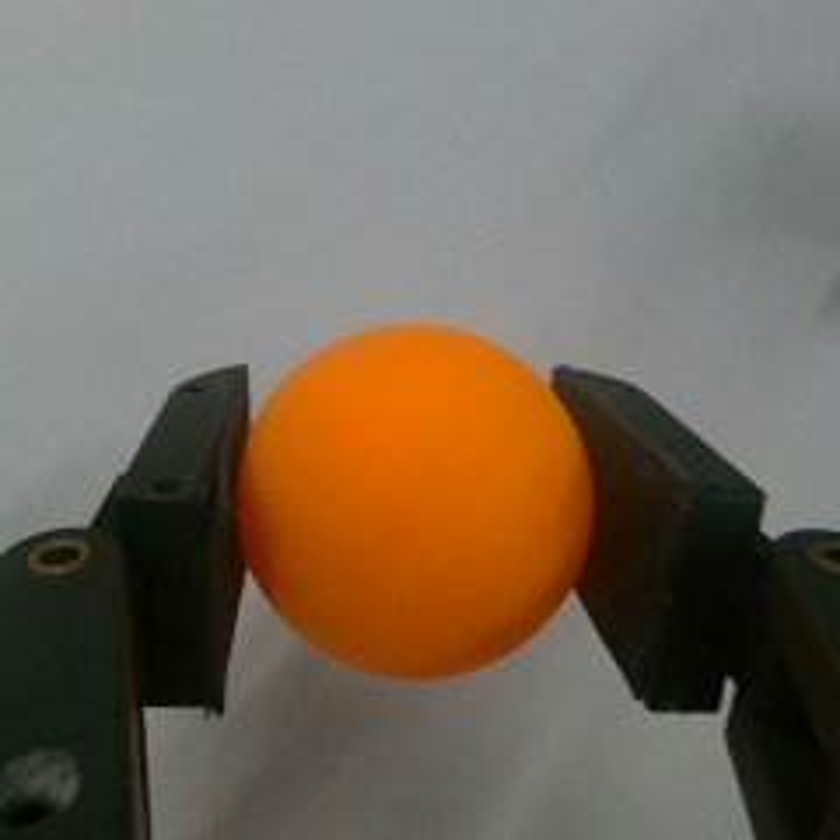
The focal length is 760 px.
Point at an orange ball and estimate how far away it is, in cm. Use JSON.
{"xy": [418, 498], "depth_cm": 7.8}
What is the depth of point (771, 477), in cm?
15.6
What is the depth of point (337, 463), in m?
0.080
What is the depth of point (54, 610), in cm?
6.5
